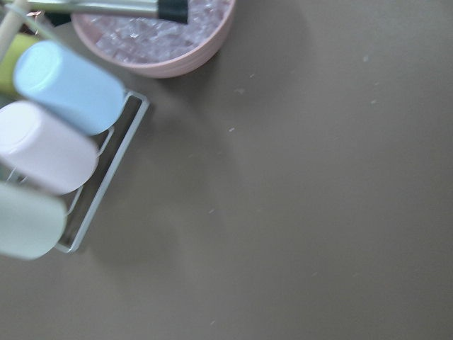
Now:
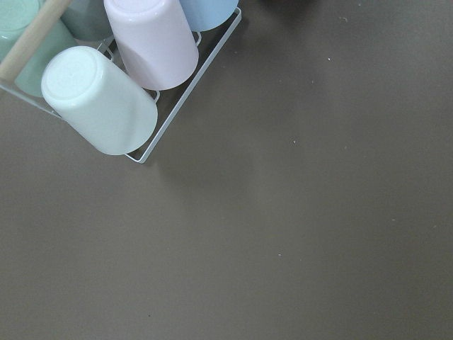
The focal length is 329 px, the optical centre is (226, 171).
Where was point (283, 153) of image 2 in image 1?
[200, 223]
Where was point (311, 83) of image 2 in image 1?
[217, 155]
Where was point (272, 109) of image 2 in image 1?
[186, 183]
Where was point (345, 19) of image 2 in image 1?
[241, 91]
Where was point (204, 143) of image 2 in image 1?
[128, 224]
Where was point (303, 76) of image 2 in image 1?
[209, 148]
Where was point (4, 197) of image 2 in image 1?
out of view
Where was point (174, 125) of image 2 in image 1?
[100, 210]
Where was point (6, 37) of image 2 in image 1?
out of view
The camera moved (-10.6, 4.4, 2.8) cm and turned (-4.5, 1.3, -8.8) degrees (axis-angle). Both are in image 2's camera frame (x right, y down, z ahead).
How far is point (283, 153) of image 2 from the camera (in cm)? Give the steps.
Match in image 1: (200, 223)
Lens distortion: small
With the camera's turn undone = (200, 223) rotated by (4.5, -1.3, 8.8) degrees = (187, 192)
Shift in x = 187 - 283 = -96 px
Pixels from centre = 187 - 226 = -39 px
Depth = (focal length * move right - pixels from centre * move ahead) / shift = (329 * (-10.6) - (-39) * 2.8) / (-96) = (-3487.4 - (-109.2)) / (-96) = -3378.2 / (-96) = 35.2 cm
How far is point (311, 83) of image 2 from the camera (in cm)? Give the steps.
Match in image 1: (217, 155)
Lens distortion: small
With the camera's turn undone = (217, 155) rotated by (4.5, -1.3, 8.8) degrees = (214, 127)
Shift in x = 214 - 311 = -97 px
Pixels from centre = 214 - 226 = -12 px
Depth = (focal length * move right - pixels from centre * move ahead) / shift = (329 * (-10.6) - (-12) * 2.8) / (-97) = (-3487.4 - (-33.6)) / (-97) = -3453.8 / (-97) = 35.6 cm
